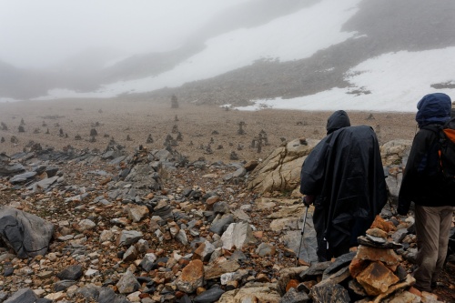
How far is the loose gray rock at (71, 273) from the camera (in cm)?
445.3
